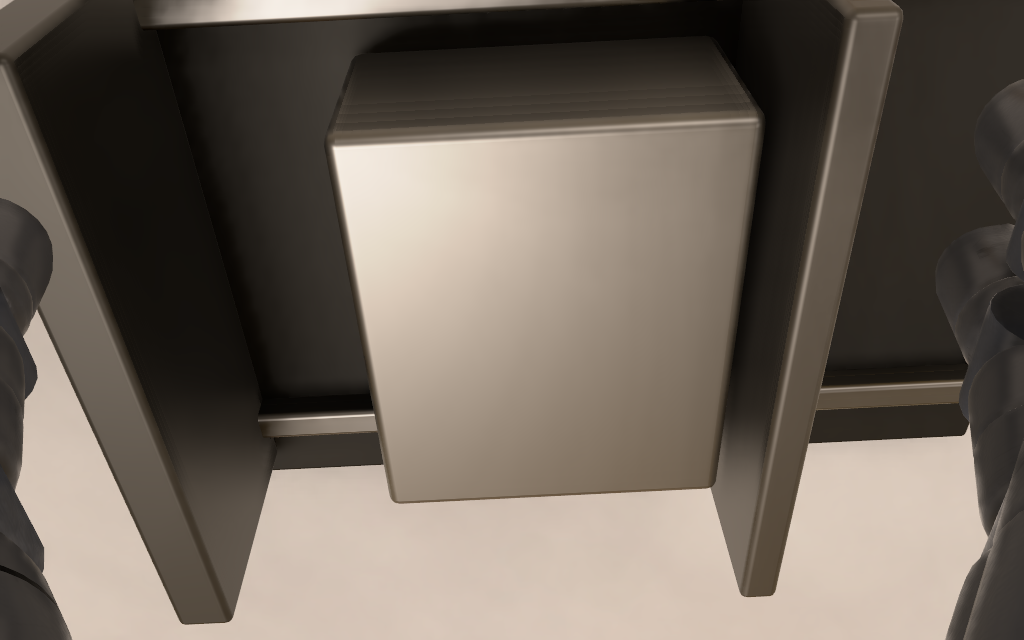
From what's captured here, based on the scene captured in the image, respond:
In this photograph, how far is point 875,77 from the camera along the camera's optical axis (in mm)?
150

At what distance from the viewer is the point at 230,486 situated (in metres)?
0.24

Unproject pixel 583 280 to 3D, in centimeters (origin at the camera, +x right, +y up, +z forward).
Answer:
(1.6, 0.9, 19.4)

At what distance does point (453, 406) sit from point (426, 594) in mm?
184

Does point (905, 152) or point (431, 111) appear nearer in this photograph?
point (431, 111)

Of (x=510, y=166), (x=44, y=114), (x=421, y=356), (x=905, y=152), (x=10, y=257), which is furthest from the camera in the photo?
(x=905, y=152)

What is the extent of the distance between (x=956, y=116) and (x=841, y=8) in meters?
0.10

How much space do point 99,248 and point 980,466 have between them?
0.16 metres

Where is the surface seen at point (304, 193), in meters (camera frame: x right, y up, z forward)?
(-0.056, 0.034, 0.235)

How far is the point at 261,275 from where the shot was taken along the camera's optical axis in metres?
0.25

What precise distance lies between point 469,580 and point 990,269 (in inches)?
11.20

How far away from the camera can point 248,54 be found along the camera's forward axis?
0.696 feet

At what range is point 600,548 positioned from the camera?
14.00 inches

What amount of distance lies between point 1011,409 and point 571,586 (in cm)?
29.2

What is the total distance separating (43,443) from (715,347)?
245 millimetres

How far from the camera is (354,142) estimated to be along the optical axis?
0.17 m

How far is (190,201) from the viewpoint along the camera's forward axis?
0.732 feet

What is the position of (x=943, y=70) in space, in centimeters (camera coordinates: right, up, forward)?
(10.9, 6.3, 21.9)

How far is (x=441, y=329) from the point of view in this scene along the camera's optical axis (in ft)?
0.66

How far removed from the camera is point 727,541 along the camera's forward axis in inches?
9.83

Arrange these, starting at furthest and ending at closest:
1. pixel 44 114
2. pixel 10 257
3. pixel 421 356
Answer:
pixel 421 356 → pixel 44 114 → pixel 10 257

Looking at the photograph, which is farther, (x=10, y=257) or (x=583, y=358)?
(x=583, y=358)

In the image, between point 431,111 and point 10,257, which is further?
point 431,111
